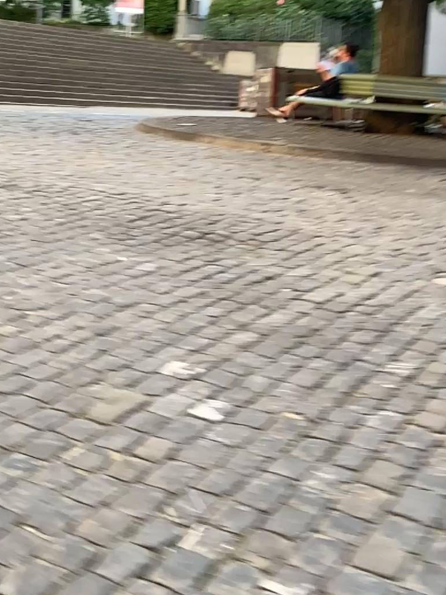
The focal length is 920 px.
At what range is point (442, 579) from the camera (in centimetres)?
223

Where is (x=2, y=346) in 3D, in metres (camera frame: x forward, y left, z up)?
(3.42, 0.82, -0.18)

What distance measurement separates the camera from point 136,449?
2734 mm

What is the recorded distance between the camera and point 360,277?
4778 millimetres

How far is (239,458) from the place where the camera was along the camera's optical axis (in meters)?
2.74

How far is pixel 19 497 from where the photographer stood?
7.90ft

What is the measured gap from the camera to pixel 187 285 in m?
4.38

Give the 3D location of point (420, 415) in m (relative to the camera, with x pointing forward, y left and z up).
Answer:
(3.15, -0.67, -0.40)

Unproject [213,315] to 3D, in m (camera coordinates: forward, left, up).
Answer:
(3.99, 0.04, -0.08)

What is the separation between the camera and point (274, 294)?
4.38 meters

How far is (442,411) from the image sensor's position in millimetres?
3205

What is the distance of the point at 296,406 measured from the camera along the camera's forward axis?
3.15 metres
